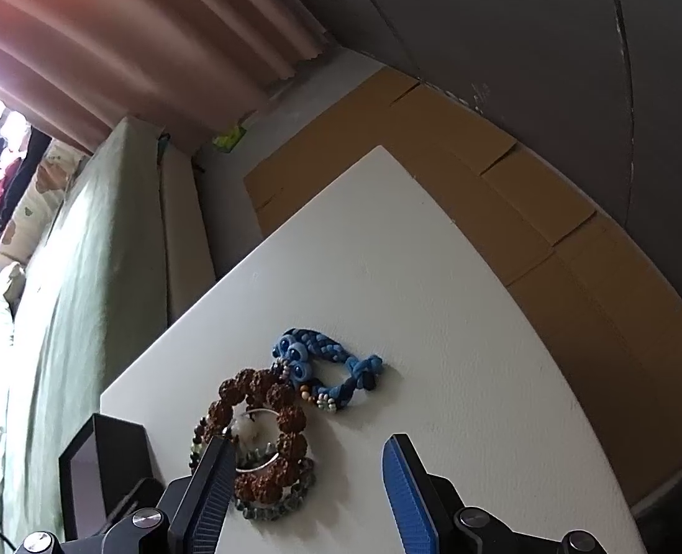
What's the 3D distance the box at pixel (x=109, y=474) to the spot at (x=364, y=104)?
Looks like 47 inches.
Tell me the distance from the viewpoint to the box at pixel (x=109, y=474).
About 10 inches from the camera.
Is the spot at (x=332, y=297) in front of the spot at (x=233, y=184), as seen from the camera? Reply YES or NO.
YES.
